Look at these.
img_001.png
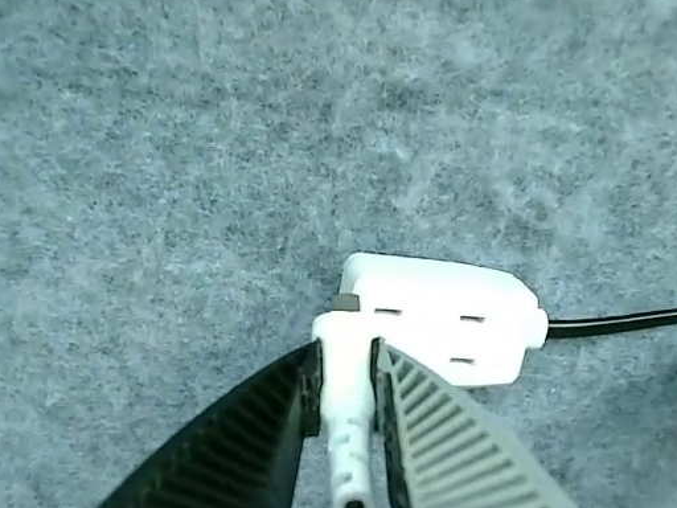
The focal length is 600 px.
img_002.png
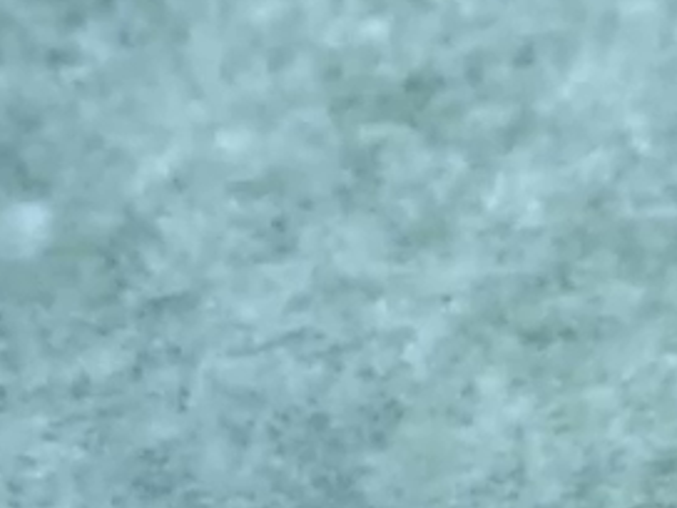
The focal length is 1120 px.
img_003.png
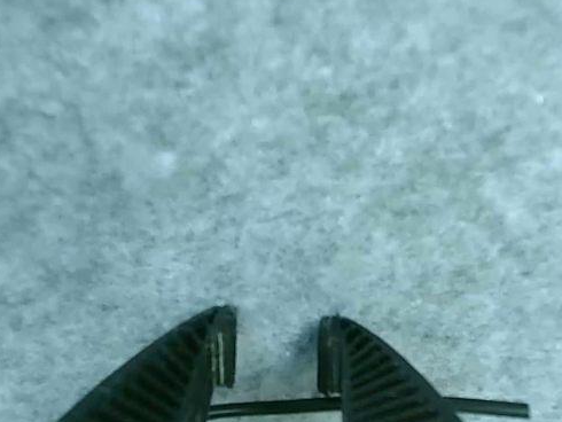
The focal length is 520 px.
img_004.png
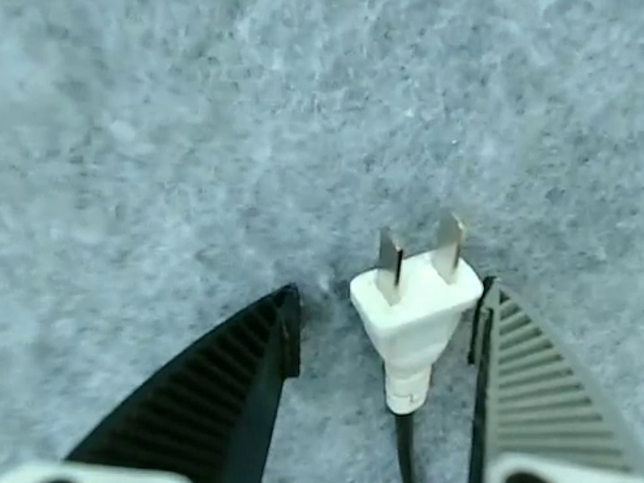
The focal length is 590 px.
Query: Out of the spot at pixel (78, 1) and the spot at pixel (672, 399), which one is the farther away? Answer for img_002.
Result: the spot at pixel (672, 399)
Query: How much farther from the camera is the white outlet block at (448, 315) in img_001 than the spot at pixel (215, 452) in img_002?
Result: 4.2 centimeters
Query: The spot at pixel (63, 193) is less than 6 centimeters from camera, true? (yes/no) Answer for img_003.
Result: no
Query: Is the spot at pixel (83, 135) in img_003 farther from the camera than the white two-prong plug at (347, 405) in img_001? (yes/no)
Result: no
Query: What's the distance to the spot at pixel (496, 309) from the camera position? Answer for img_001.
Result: approximately 15.1 centimeters
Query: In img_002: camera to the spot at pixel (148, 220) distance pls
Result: approximately 9.7 centimeters
